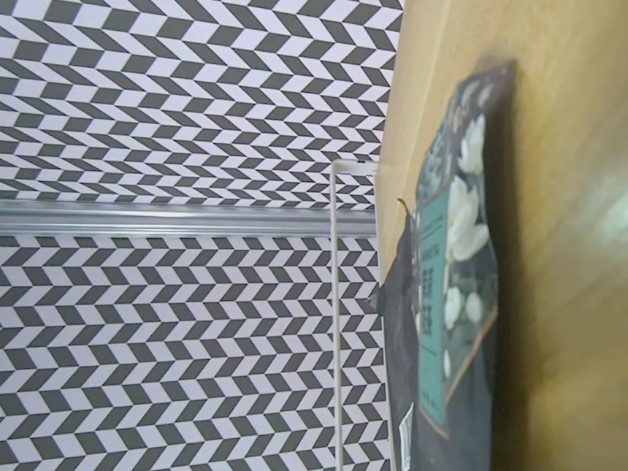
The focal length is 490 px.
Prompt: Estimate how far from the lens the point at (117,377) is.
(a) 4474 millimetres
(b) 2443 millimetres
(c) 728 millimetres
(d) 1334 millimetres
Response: (c) 728 millimetres

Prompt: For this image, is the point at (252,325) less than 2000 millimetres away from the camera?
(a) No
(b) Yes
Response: (b) Yes

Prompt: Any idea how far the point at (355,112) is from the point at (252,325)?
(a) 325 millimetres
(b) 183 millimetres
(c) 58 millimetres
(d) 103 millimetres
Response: (a) 325 millimetres

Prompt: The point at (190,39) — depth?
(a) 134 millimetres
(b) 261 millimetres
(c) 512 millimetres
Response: (c) 512 millimetres

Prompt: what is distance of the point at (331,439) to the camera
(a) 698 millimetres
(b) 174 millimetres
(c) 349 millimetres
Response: (a) 698 millimetres

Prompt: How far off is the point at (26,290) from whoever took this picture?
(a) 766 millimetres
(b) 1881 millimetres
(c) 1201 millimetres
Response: (a) 766 millimetres

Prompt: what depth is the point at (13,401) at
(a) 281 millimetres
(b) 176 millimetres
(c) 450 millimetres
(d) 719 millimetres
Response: (d) 719 millimetres

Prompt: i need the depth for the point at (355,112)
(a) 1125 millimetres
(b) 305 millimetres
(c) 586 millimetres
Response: (c) 586 millimetres

